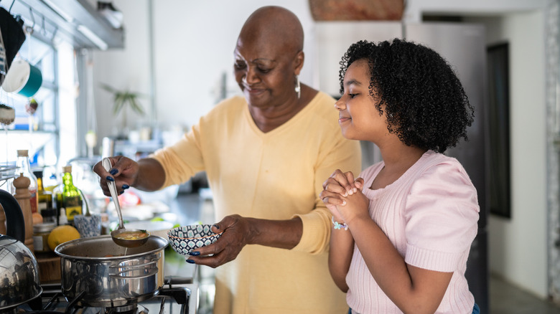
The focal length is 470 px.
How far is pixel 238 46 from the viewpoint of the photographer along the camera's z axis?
1.47 meters

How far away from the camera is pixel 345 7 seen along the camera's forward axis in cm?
345

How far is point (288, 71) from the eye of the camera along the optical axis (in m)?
1.46

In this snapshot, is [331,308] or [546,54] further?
[546,54]

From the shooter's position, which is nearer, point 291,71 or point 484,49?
point 291,71

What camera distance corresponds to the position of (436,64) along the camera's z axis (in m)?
1.08

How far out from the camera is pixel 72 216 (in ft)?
5.25

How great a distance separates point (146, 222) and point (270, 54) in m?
1.00

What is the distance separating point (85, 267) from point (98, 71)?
10.9 ft

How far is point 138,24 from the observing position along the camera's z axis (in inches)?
158

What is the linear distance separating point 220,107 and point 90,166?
123cm

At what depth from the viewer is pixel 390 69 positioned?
109cm

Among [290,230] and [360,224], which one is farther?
[290,230]

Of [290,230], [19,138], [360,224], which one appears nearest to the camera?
[360,224]

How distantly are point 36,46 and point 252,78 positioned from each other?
59.0 inches

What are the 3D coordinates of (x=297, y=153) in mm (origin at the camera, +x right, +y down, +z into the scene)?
(56, -10, 1504)

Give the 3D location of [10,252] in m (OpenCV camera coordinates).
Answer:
(-0.55, 0.19, 0.96)

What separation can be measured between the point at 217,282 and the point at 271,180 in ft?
1.33

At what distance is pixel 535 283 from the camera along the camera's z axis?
3.98 metres

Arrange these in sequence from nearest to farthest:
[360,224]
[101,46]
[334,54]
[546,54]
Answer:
[360,224], [101,46], [334,54], [546,54]

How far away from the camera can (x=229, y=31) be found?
13.5 feet

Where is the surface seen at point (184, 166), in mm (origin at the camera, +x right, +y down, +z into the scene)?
(-349, 35, 1719)

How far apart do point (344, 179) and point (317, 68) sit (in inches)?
90.3
